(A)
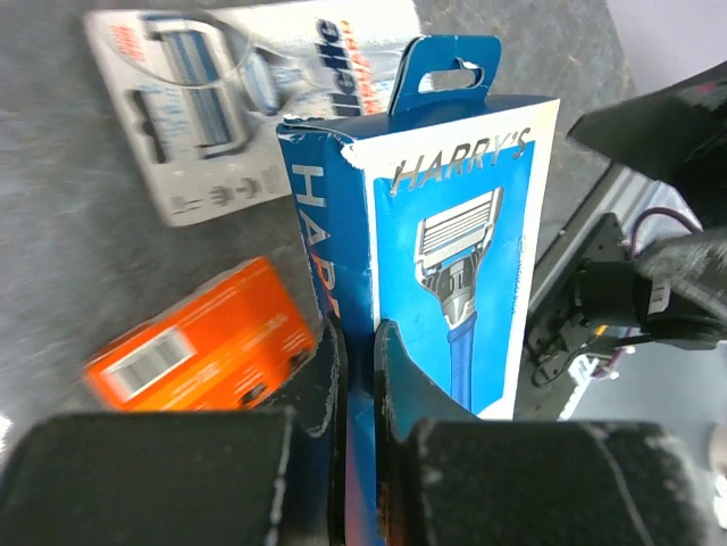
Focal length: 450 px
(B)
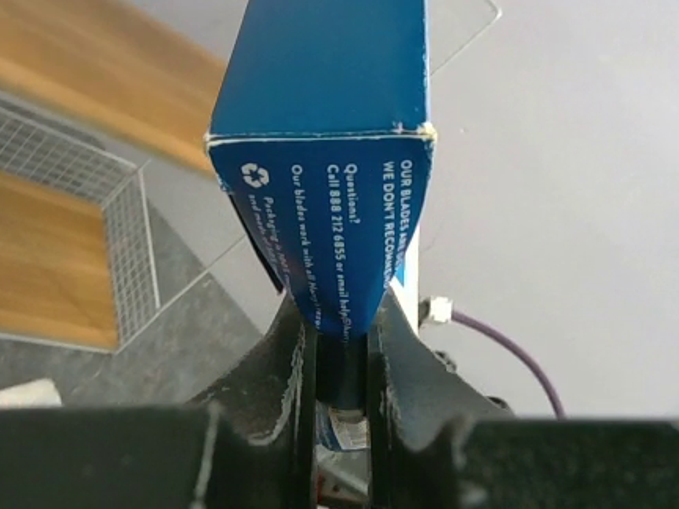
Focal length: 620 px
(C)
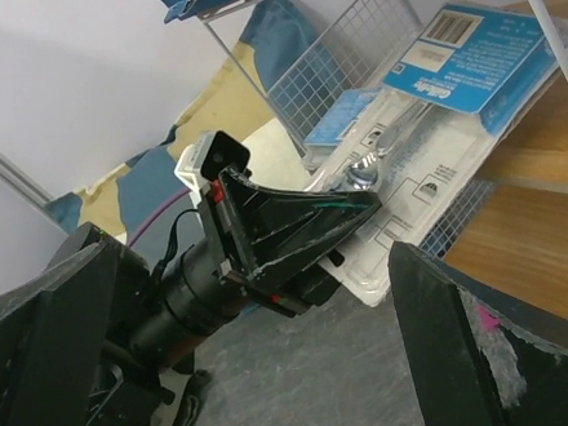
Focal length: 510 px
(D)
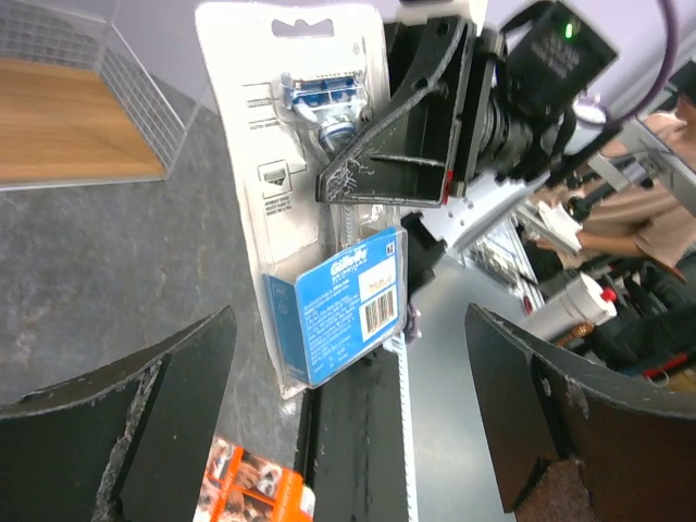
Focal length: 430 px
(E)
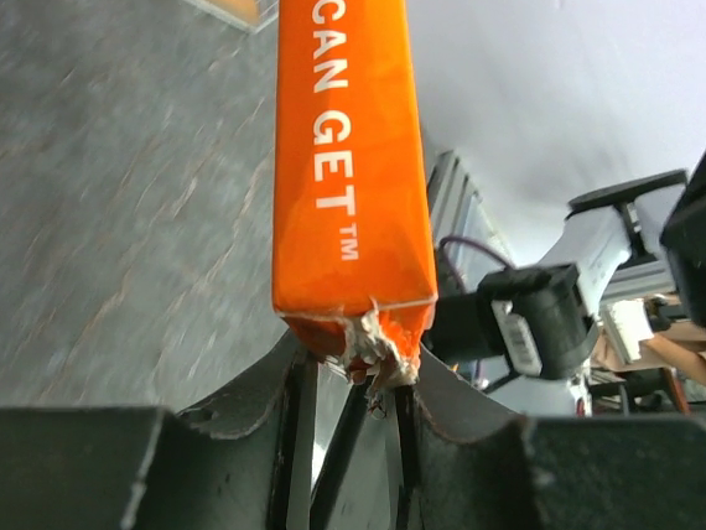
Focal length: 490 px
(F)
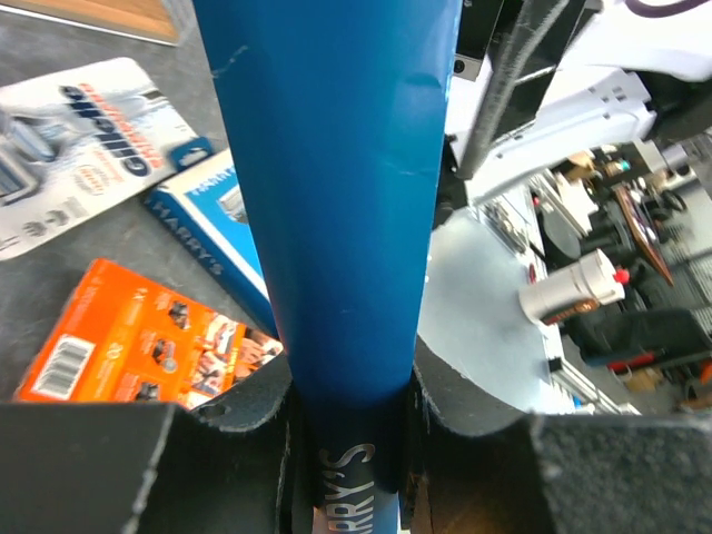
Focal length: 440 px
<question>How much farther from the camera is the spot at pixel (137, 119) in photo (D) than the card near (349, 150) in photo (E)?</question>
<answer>47.4 cm</answer>
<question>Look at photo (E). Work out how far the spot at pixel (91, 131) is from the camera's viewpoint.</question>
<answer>roughly 24.2 cm</answer>
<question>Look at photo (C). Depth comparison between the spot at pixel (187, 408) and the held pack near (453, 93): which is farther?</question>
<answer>the spot at pixel (187, 408)</answer>
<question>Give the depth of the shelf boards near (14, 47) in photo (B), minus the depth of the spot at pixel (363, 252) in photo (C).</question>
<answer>7.5 cm</answer>
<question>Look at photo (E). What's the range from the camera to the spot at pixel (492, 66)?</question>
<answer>roughly 58.4 cm</answer>
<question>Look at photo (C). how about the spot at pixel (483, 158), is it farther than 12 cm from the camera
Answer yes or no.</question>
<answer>yes</answer>
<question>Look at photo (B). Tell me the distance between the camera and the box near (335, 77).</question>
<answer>roughly 8.9 cm</answer>
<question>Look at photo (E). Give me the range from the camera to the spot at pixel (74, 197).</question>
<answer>roughly 22.7 cm</answer>
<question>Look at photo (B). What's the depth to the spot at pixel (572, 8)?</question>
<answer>roughly 64.3 cm</answer>
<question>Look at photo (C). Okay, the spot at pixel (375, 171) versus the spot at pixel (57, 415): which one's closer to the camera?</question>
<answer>the spot at pixel (57, 415)</answer>
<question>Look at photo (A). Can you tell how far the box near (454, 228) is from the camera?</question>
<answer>roughly 15.5 cm</answer>
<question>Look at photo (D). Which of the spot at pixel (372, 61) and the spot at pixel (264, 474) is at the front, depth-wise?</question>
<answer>the spot at pixel (372, 61)</answer>
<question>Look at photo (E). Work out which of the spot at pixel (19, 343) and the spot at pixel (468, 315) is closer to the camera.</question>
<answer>the spot at pixel (19, 343)</answer>
